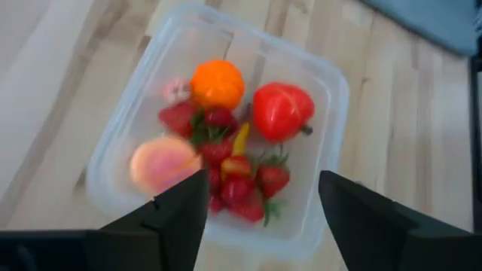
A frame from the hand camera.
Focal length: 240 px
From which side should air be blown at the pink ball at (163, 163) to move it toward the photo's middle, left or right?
left

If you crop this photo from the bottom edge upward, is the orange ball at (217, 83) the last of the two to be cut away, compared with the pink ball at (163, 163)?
yes

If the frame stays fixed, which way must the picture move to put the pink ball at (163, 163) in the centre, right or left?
right

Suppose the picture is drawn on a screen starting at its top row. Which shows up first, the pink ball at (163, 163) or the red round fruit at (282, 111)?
the red round fruit

